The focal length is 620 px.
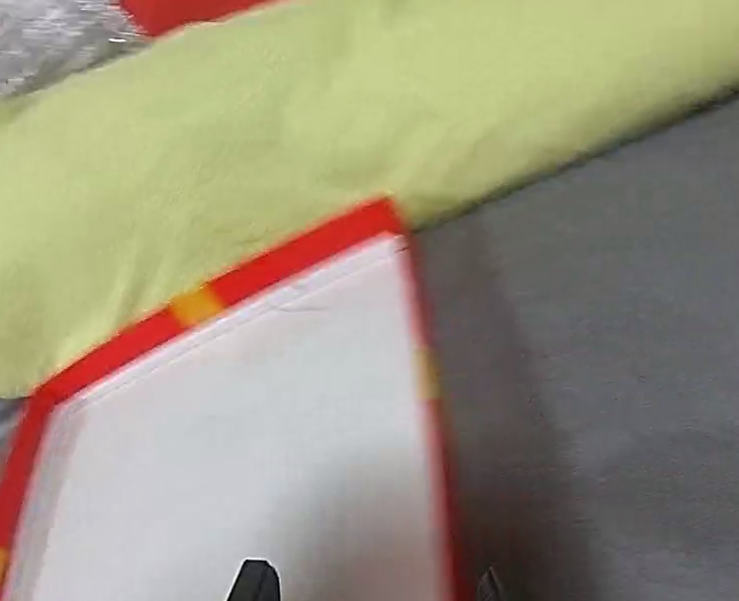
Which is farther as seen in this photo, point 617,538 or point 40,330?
point 40,330

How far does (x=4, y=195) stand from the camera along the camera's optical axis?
0.35 meters

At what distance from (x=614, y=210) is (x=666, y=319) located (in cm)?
7.4

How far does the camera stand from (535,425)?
203 millimetres

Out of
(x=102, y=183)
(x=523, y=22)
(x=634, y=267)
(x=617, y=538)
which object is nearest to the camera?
(x=617, y=538)

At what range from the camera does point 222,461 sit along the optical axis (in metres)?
0.26

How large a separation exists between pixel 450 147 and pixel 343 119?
0.190ft

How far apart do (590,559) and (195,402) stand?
212 millimetres

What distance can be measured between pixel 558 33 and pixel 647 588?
251 mm

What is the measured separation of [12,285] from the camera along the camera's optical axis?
0.36 metres

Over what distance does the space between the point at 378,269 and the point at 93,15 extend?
30.75 inches

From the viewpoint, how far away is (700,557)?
0.468ft

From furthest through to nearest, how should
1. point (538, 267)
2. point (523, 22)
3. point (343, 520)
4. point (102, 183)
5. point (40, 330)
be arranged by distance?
point (40, 330)
point (102, 183)
point (523, 22)
point (538, 267)
point (343, 520)

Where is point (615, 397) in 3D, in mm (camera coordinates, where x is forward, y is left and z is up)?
(196, -83, -30)

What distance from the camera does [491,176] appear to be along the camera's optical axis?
1.004ft

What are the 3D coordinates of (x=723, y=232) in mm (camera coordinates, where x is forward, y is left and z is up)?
(227, -145, 34)

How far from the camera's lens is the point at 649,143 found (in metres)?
0.29

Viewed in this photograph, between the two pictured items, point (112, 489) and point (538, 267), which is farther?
point (112, 489)

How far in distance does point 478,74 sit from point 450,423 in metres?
0.17

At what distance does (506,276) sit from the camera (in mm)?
266

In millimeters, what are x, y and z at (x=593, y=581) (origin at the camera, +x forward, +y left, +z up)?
(153, -64, -77)

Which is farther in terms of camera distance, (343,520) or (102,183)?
(102,183)

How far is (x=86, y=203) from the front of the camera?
34.6cm
